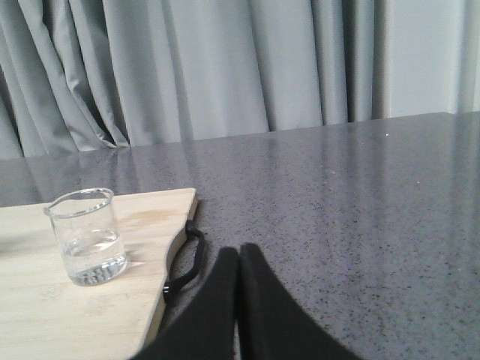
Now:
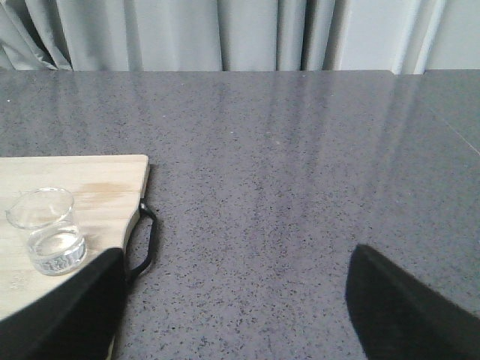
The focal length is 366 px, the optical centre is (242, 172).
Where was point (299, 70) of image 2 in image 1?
[347, 122]
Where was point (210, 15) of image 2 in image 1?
[253, 80]
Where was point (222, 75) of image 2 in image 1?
[269, 134]
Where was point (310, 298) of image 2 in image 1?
[399, 301]
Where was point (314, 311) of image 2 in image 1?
[408, 314]
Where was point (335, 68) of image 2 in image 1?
[385, 117]
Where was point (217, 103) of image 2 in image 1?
[266, 152]
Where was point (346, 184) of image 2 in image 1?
[420, 197]
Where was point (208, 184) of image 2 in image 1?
[260, 210]
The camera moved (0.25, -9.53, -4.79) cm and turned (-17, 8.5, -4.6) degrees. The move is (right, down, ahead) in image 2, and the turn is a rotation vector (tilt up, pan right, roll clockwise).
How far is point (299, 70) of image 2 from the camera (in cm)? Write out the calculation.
Match in image 1: (347, 122)
Lens distortion: small
Without the rotation = (347, 122) rotated by (17, -8.5, 4.6) degrees = (305, 14)
Shift in y = 14 - 70 = -56 px
Pixels from centre = 14 - 172 = -158 px
Depth = (focal length * move down - pixels from centre * move ahead) / shift = (366 * (-9.53) - (-158) * (-4.79)) / (-56) = (-3487.98 - 756.82) / (-56) = -4244.8 / (-56) = 75.8 cm
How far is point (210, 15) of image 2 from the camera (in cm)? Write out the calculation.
Match in image 1: (253, 80)
Lens distortion: small
Without the rotation = (253, 80) rotated by (17, -8.5, 4.6) degrees = (209, -51)
Shift in y = -51 - 15 = -66 px
Pixels from centre = -51 - 172 = -223 px
Depth = (focal length * move down - pixels from centre * move ahead) / shift = (366 * (-9.53) - (-223) * (-4.79)) / (-66) = (-3487.98 - 1068.17) / (-66) = -4556.15 / (-66) = 69.0 cm
